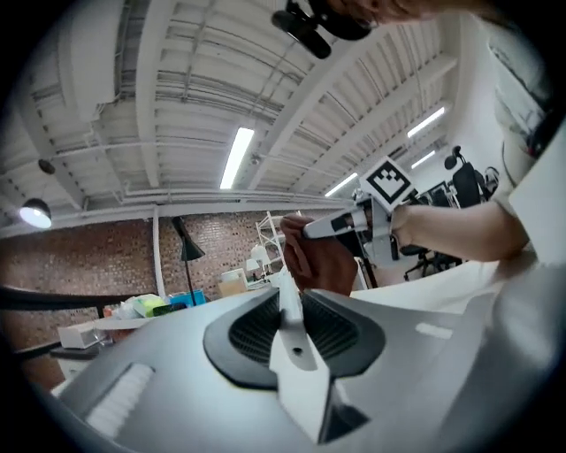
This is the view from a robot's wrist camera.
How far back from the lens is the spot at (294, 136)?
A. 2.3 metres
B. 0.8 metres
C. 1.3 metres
A

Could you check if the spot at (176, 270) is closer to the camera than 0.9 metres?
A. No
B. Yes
A

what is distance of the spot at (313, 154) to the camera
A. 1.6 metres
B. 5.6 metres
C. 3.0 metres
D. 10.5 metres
C

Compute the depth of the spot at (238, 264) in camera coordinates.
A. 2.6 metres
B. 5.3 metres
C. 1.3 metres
A

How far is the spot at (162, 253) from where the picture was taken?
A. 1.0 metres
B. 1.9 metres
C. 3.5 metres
B

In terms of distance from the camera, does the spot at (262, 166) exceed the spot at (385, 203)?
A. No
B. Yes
B

